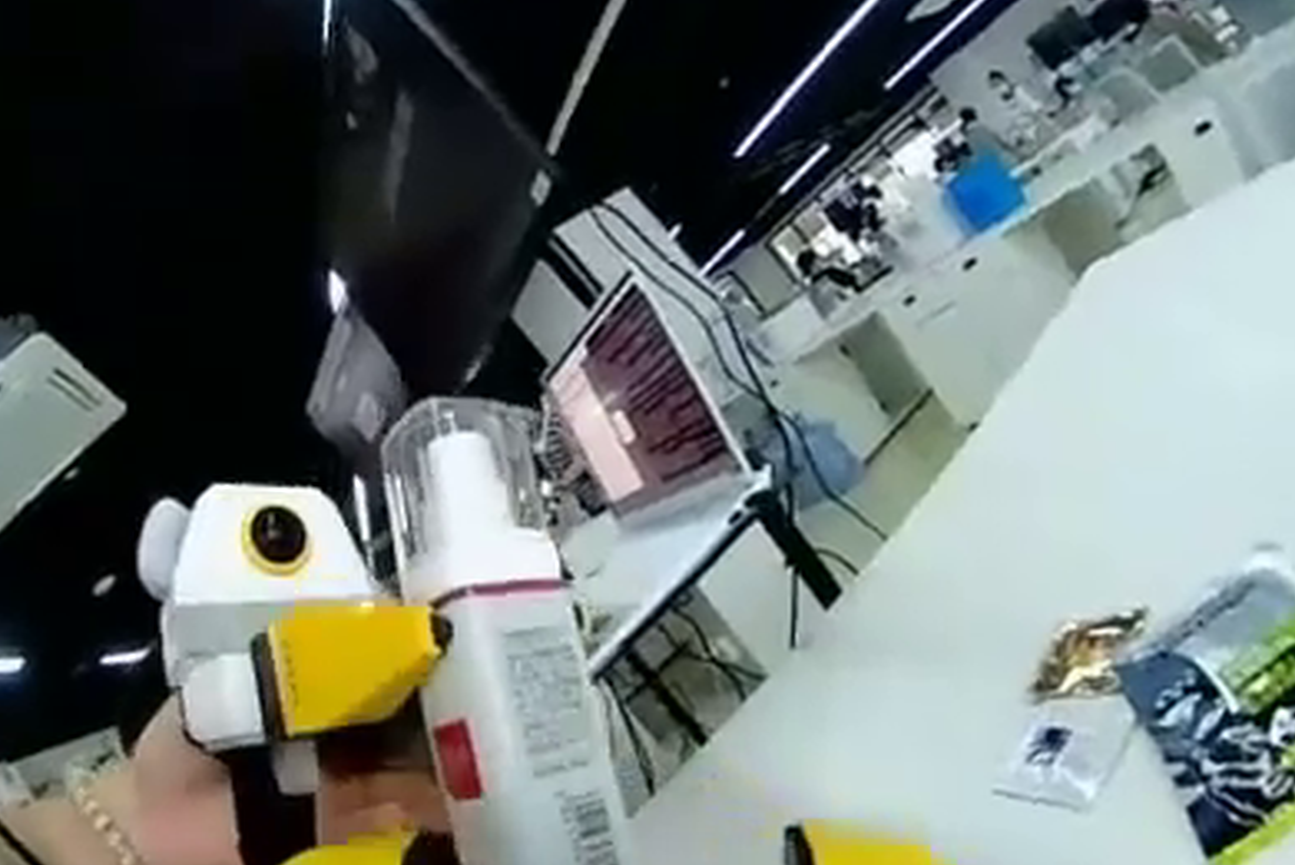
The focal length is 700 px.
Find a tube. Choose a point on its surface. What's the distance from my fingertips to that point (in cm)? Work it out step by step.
Where the fingertips would meet: pixel (664, 809), depth ≈ 12.8 cm
Tube: pixel (521, 750), depth ≈ 11.7 cm
Forward = object depth - fingertip depth = 11.7 - 12.8 = -1.1 cm
Right of the fingertips ≈ -2.6 cm
Down from the fingertips ≈ -1.6 cm
Total distance = √(forward² + right² + down²) = √((-1.1)² + (-2.6)² + (-1.6)²) = 3.2 cm
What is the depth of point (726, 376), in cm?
419.0
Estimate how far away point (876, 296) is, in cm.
302.0
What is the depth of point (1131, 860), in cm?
19.3
